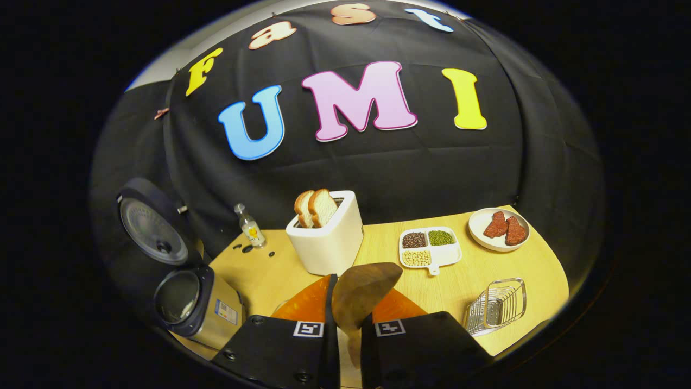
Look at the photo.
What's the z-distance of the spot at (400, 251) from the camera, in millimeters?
roughly 408 mm
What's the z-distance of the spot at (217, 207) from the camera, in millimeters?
roughly 683 mm
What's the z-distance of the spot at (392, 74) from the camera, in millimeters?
roughly 453 mm
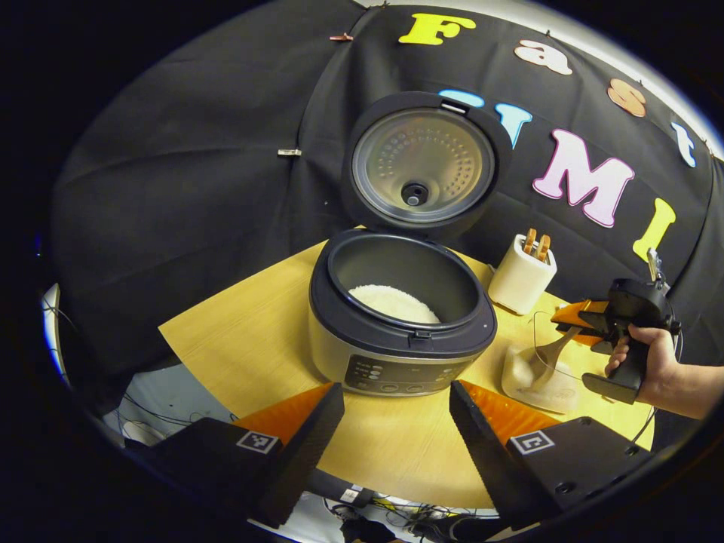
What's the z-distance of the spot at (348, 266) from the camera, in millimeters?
roughly 341 mm
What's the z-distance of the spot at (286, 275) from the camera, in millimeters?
roughly 488 mm
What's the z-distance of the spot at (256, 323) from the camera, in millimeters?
roughly 358 mm
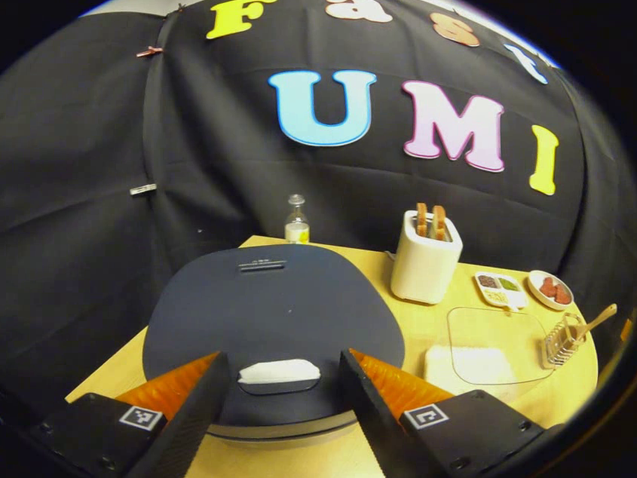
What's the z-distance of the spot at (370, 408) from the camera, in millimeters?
roughly 82 mm
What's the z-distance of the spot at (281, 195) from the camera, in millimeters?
roughly 747 mm
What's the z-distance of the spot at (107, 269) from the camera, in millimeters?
roughly 564 mm
